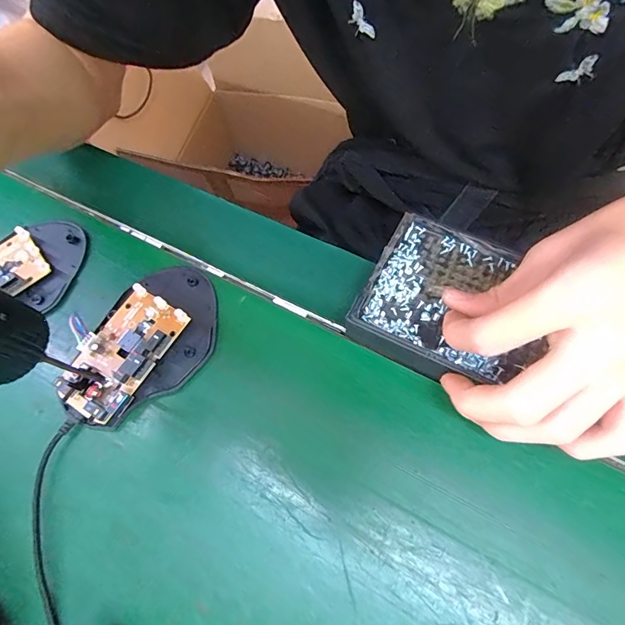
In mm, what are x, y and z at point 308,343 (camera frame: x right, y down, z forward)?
(-3, 19, 257)

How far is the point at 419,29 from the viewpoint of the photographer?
251 millimetres

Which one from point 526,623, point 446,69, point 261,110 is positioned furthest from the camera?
point 261,110

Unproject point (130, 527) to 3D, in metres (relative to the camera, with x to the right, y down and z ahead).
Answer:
(-0.099, 0.116, 0.224)

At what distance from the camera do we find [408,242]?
264 mm

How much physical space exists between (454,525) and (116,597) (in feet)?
0.571

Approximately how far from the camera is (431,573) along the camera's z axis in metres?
0.201

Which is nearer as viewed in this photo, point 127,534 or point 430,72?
point 127,534

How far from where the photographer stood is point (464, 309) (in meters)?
0.219

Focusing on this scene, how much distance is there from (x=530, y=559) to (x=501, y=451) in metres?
0.050

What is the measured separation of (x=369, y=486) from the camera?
0.218 m

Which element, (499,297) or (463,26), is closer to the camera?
(499,297)

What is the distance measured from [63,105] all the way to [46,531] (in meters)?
0.252

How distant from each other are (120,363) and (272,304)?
0.328 ft

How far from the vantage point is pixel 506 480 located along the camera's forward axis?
0.704 ft

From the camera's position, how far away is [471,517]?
0.209 meters

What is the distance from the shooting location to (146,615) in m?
0.204

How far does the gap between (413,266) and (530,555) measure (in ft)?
0.536

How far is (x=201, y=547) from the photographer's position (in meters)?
0.215

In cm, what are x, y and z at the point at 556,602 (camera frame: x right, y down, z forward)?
(11.4, 13.5, 19.2)

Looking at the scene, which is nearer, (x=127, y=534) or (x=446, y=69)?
(x=127, y=534)

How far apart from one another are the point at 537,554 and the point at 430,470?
60 millimetres

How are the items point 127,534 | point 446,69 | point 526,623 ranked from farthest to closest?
point 446,69 → point 127,534 → point 526,623
